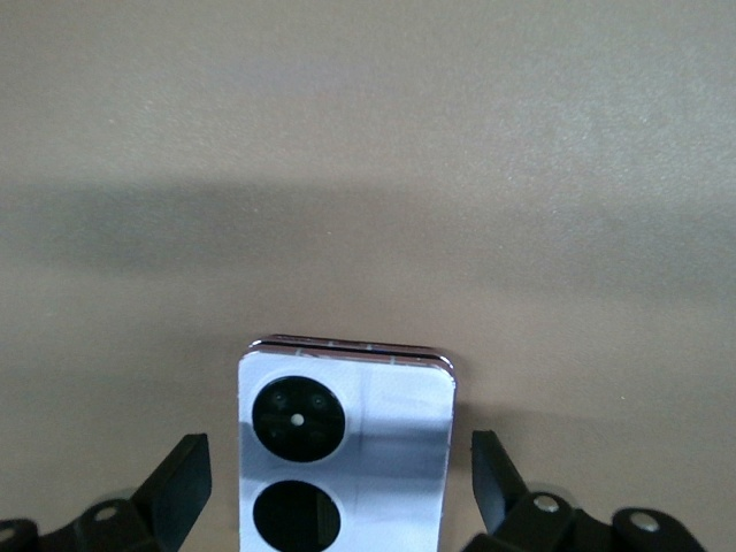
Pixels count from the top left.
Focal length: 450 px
From the lens, the point at [194, 68] is about 5.6 inches away.
The point at [510, 365] has a depth from the camera of 6.1 inches.
Compared with the point at [648, 110], the point at [163, 337] is farther from the lens by 1.2 inches.
The point at [512, 33] appears at a camera distance of 5.2 inches.
